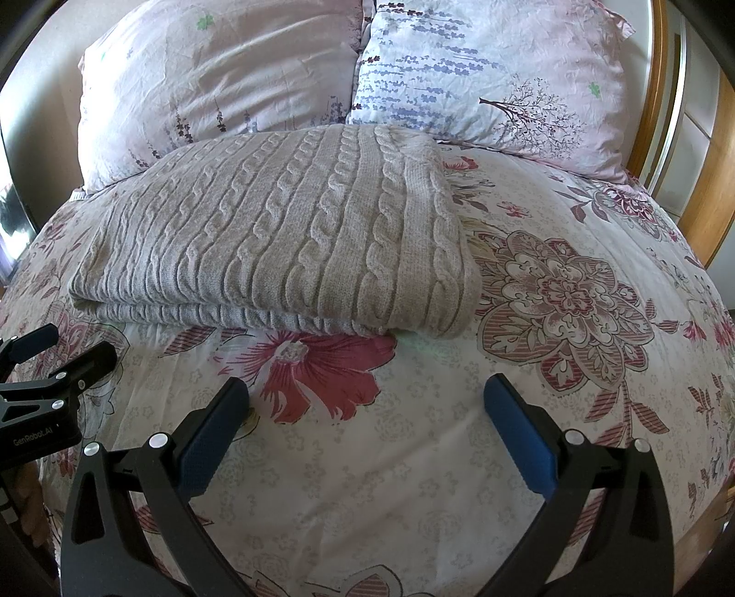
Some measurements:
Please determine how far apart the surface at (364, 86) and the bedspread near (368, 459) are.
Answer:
approx 36.2 centimeters
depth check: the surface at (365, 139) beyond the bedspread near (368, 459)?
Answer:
yep
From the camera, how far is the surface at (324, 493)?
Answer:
About 8.3 centimeters.
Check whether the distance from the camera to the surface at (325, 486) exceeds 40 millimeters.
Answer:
yep
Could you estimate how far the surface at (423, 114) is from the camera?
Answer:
Depth: 26.9 centimeters.
